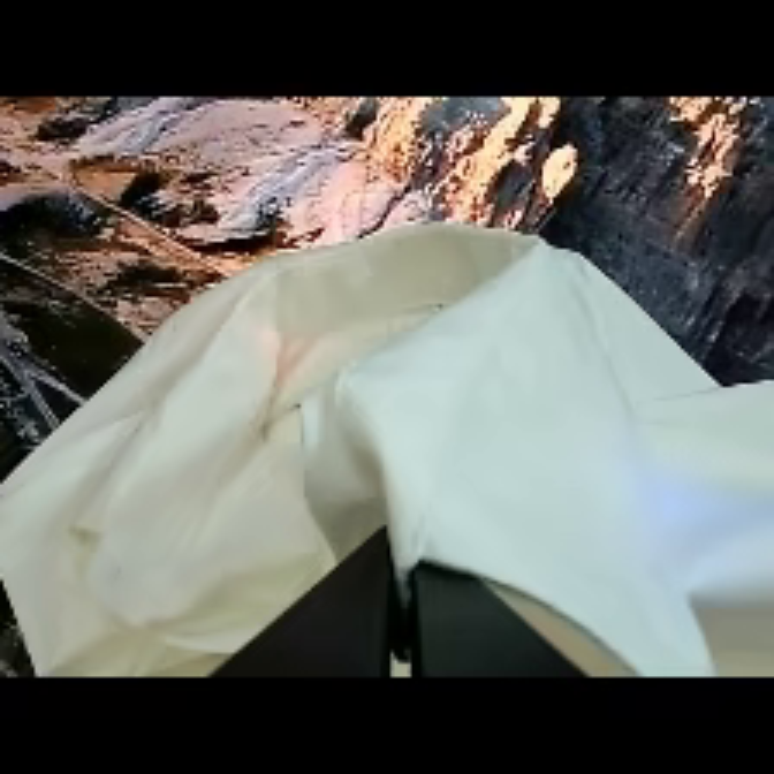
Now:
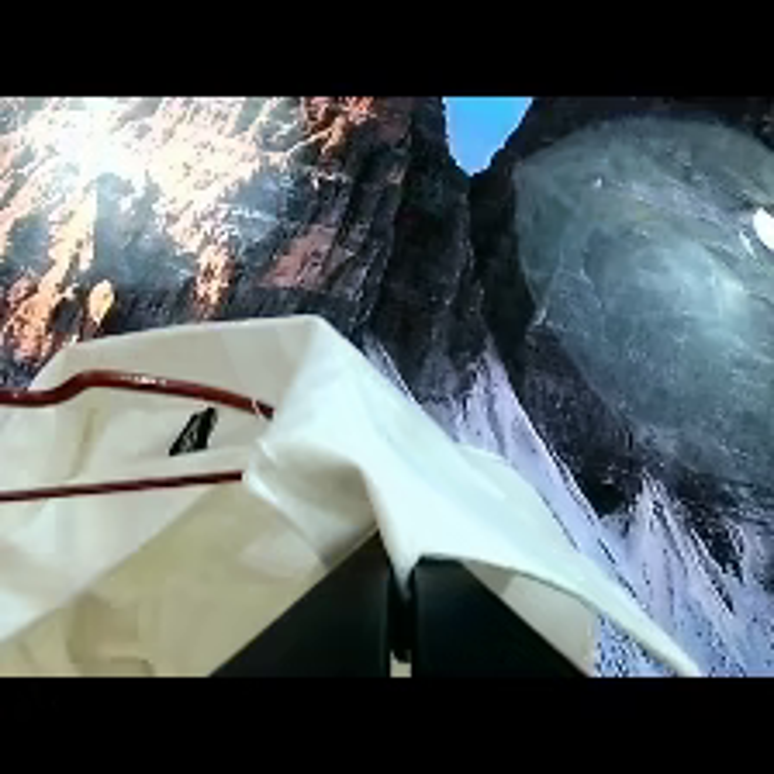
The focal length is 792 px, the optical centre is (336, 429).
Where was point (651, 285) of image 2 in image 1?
out of view
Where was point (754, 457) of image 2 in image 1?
out of view
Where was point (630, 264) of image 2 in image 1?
out of view
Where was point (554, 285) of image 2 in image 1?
out of view
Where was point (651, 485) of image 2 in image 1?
out of view
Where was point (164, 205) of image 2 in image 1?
out of view
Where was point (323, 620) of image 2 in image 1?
on the gripper
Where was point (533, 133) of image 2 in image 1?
out of view
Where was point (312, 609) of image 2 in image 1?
on the gripper
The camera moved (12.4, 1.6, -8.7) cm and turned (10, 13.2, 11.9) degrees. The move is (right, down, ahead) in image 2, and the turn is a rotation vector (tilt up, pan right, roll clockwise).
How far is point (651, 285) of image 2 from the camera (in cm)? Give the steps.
Same point in image 1: out of view, so can't triangulate
Estimated depth ≈ 41.7 cm
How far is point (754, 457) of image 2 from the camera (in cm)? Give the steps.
Same point in image 1: out of view, so can't triangulate
Estimated depth ≈ 40.0 cm
